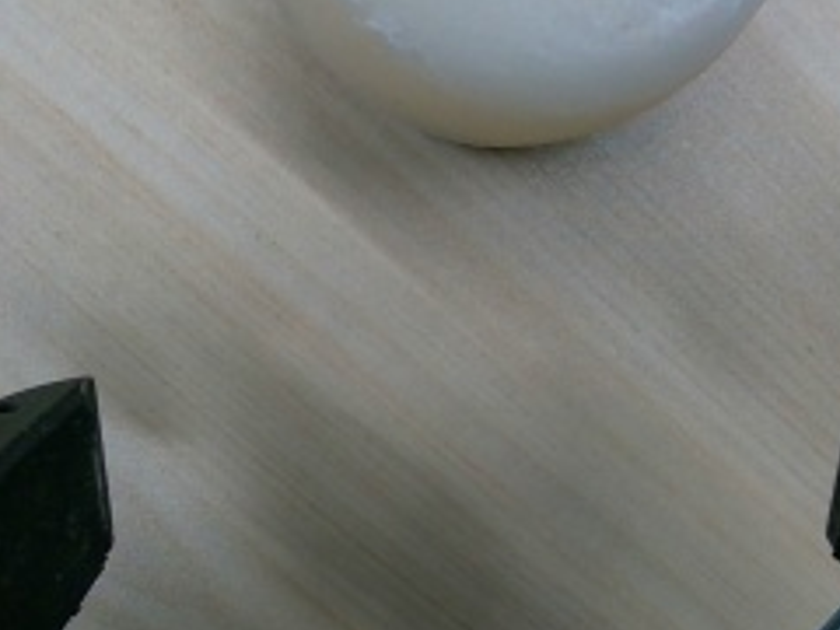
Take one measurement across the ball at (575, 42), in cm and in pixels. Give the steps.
Real size ≈ 4.9 cm
Edges: (309, 42), (729, 42)
Apparent size = 729 - 309 = 420 px
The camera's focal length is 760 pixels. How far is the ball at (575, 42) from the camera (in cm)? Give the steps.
Depth = focal length · real size / apparent size = 760 · 4.9 / 420 = 8.9 cm
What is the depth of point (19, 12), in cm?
11.0
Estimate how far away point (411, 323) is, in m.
0.125
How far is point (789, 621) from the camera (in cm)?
14.3
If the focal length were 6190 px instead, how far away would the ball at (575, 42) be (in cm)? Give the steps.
Depth = focal length · real size / apparent size = 6190 · 4.9 / 420 = 72.2 cm
